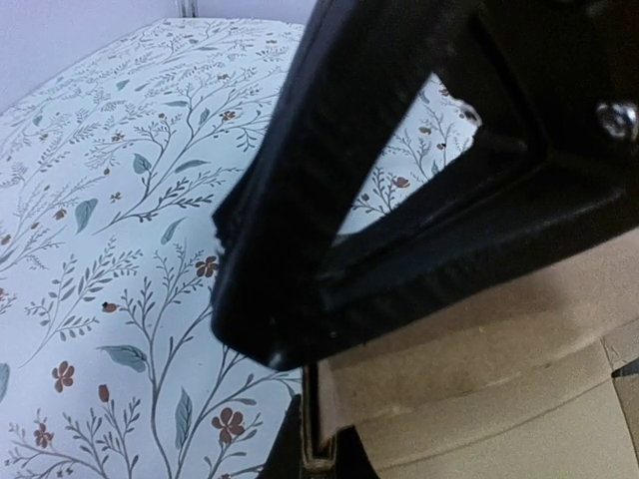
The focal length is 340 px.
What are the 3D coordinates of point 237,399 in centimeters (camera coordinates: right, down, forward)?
(-3.6, 7.5, 14.0)

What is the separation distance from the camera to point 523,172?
2.00 inches

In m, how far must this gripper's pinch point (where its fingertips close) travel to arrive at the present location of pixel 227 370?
0.07

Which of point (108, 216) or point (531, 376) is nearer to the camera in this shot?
point (531, 376)

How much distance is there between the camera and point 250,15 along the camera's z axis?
557 mm

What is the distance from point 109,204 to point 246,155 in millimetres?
110

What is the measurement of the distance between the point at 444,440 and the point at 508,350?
0.06m

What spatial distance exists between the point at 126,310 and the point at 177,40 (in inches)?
17.90

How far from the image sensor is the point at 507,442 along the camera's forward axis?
124 millimetres

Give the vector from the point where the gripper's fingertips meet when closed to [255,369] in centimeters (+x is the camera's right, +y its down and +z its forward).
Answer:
(-2.9, 1.1, 5.7)

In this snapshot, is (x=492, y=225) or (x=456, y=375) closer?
(x=492, y=225)

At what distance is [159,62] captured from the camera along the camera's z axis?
1.258ft

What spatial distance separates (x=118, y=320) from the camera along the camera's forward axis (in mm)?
160

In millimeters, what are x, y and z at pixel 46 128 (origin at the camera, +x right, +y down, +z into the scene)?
(-305, -120, 288)

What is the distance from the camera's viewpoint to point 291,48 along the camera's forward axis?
0.40 metres

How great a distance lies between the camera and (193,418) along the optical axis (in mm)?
132

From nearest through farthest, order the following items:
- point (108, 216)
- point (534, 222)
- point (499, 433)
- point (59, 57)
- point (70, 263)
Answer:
point (534, 222), point (499, 433), point (70, 263), point (108, 216), point (59, 57)

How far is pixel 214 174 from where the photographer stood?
23.6 centimetres

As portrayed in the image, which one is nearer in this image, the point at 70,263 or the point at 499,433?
the point at 499,433

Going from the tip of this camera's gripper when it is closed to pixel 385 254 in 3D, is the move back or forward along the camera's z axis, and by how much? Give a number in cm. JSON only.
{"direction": "back", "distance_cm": 4.4}

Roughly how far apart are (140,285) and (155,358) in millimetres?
46

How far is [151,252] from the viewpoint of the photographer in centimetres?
19.0

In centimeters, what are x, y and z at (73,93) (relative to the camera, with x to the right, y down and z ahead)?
(-31.8, -18.5, 34.1)

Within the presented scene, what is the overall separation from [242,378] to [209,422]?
1.04 inches

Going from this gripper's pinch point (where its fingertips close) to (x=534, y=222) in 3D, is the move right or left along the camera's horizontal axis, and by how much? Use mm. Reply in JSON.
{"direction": "right", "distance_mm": 31}

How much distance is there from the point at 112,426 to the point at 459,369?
0.567 feet

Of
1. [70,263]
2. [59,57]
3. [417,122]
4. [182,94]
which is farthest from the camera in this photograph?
[59,57]
